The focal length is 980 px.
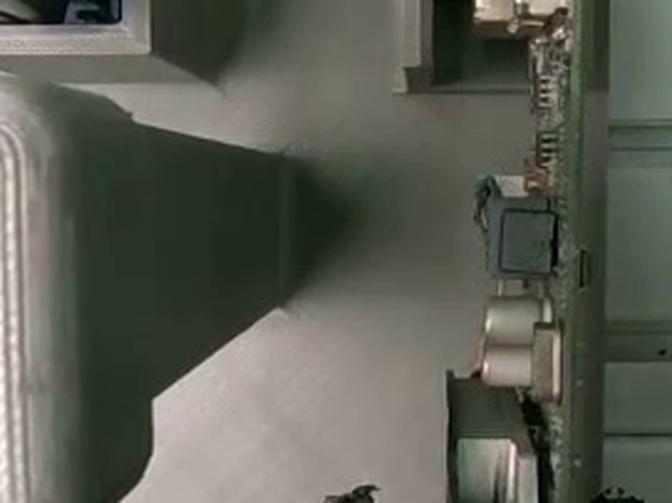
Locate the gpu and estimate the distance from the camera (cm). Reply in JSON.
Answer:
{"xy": [512, 241], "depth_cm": 12.2}

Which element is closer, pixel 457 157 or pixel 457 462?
pixel 457 462

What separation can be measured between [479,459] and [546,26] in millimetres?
56

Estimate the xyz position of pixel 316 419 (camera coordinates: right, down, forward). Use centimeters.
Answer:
(-0.4, 3.4, 19.9)

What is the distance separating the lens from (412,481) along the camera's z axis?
198mm

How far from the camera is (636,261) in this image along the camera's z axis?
0.193m

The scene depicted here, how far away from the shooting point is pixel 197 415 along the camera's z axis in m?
0.201

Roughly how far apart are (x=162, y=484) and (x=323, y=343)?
1.74 inches

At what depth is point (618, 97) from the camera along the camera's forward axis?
0.191 metres

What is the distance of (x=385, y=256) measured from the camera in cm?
19.5

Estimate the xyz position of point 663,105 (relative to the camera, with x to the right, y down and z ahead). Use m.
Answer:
(0.065, -0.029, 0.190)

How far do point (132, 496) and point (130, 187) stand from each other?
149 millimetres

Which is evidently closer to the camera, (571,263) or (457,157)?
(571,263)

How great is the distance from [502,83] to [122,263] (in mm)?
133

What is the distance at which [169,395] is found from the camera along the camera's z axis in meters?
0.202

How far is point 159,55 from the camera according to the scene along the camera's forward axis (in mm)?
162

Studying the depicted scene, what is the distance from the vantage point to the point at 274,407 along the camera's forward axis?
19.9 centimetres

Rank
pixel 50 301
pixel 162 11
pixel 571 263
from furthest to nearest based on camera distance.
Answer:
pixel 162 11
pixel 571 263
pixel 50 301
